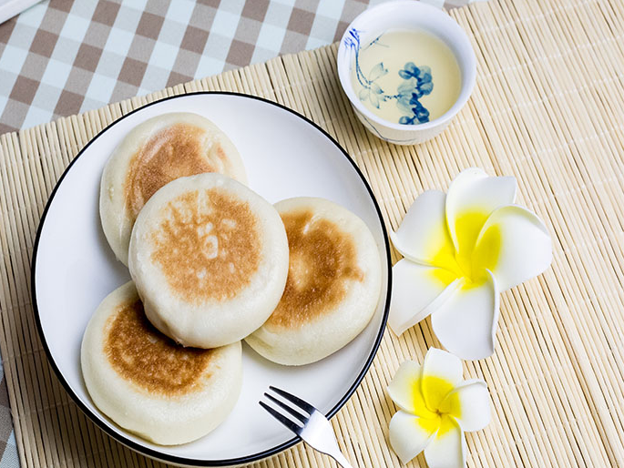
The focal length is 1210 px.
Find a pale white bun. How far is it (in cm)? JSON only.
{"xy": [209, 260], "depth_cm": 55.0}
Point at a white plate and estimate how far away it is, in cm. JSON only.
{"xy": [97, 269], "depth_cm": 59.0}
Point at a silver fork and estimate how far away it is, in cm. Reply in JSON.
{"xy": [329, 445], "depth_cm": 55.3}
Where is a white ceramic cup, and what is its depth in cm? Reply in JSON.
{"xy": [405, 21], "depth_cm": 64.1}
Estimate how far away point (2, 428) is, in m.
0.607
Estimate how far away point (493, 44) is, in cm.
67.2
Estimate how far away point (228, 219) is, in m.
0.554
